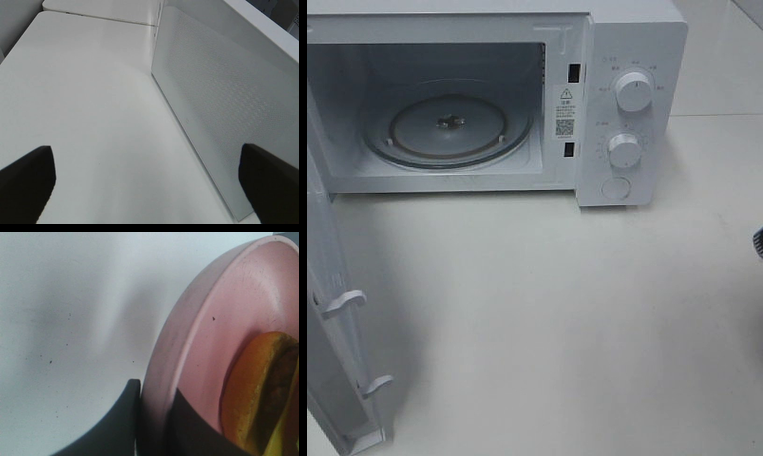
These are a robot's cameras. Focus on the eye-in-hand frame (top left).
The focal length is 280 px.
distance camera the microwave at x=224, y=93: 28.9 cm.
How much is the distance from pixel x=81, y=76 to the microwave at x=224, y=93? 24.1 cm.
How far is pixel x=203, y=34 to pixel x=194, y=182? 16.8 cm.
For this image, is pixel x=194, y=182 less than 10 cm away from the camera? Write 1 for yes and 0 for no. 0
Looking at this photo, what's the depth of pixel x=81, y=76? 44.3 cm.
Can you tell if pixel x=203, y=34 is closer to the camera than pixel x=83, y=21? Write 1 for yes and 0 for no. 1
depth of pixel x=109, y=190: 30.9 cm.
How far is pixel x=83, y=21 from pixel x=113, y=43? 9.5 cm.
